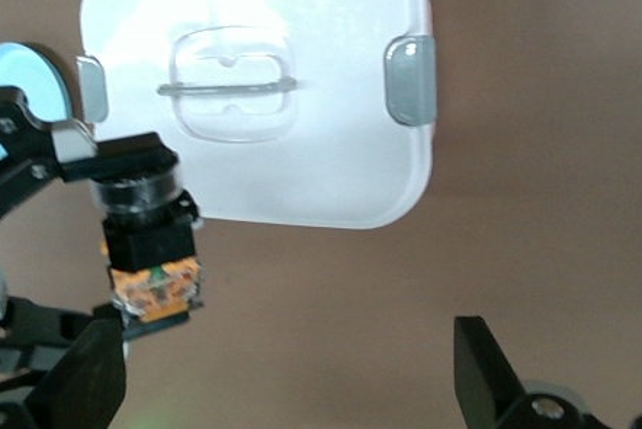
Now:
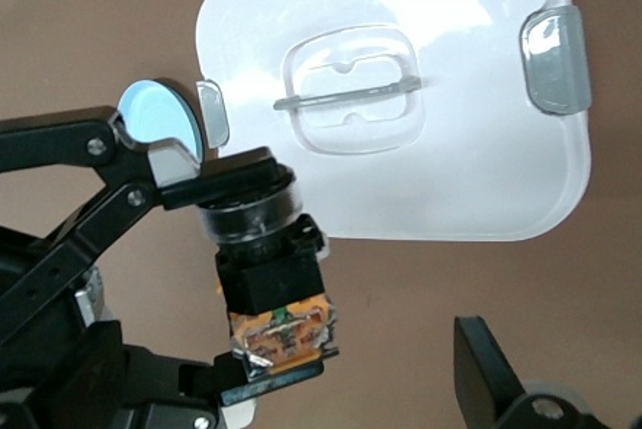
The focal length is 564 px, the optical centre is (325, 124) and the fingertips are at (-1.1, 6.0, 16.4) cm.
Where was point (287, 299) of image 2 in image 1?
[163, 260]
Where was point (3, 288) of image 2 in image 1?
out of view
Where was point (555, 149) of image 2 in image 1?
[404, 153]
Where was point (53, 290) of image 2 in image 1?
out of view
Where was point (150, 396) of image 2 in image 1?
[34, 339]
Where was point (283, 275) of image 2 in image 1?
[163, 241]
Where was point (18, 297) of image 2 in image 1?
out of view
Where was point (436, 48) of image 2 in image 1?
[313, 56]
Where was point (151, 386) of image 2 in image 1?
[35, 331]
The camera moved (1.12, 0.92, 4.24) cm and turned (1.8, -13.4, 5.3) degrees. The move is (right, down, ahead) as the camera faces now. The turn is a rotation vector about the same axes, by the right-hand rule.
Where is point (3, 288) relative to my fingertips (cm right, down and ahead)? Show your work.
In image 1: out of view, so can't triangulate
Depth ≈ 19.3 cm
Right of the camera = (x - centre x) · depth / focal length = (3 - 325) · 19.3 / 564 = -11.0 cm
Down from the camera = (y - centre y) · depth / focal length = (288 - 124) · 19.3 / 564 = 5.6 cm
Offset = (right, down, depth) - fingertips = (-11.0, 5.6, 19.3) - (-1.1, 6.0, 16.4) = (-9.9, -0.4, 2.9) cm
If I closed now, would that point be between the fingertips? no
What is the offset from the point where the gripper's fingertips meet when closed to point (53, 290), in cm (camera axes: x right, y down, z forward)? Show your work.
In image 1: out of view, so can't triangulate
Depth ≈ 19.4 cm
Right of the camera ≈ -9.5 cm
Down from the camera ≈ 5.8 cm
Offset = (right, down, depth) - fingertips = (-9.5, 5.8, 19.4) - (-1.1, 6.0, 16.4) = (-8.4, -0.2, 3.0) cm
If I closed now, would that point be between the fingertips? no
